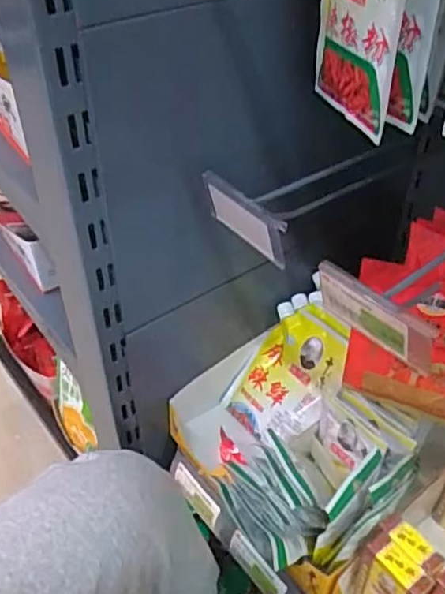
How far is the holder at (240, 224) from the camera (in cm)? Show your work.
Edges: (204, 173), (284, 268)
True span ≈ 10.2 cm
Span in pixels = √((284 − 204)² + (268 − 173)²) = 124 px
Focal length ≈ 600 px
Depth = focal length × true span ÷ span in pixels = 600 × 10.2 ÷ 124 = 49.4 cm
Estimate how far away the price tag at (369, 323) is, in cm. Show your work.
Edges: (317, 278), (431, 354)
True span ≈ 9.7 cm
Span in pixels = √((431 − 317)² + (354 − 278)²) = 137 px
Depth = focal length × true span ÷ span in pixels = 600 × 9.7 ÷ 137 = 42.5 cm
